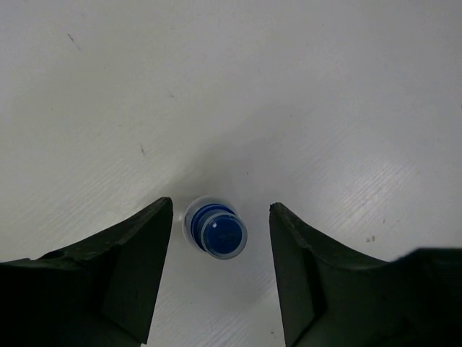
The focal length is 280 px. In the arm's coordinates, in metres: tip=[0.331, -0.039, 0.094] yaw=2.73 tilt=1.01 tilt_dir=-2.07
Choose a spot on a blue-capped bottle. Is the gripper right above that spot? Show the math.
Blue-capped bottle: at (214, 228)
Where the gripper would land: (219, 207)
Offset right in the picture ~ -0.007 m
Offset up in the picture ~ -0.007 m
Picture right, in the arm's axes = (cos(yaw), sin(yaw)) = (cos(2.73), sin(2.73)) = (-0.916, 0.400)
Picture up, in the arm's axes = (-sin(yaw), cos(yaw)) = (-0.400, -0.916)
Move = offset right * picture right + offset up * picture up = -0.007 * (-0.916, 0.400) + (-0.007) * (-0.400, -0.916) = (0.009, 0.004) m
Target = tip + move = (0.331, -0.039) + (0.009, 0.004) = (0.340, -0.035) m
Length of the move = sqrt(0.009**2 + 0.004**2) = 0.010 m
Lined up (within 0.02 m)? 0.010 < 0.02, so yes
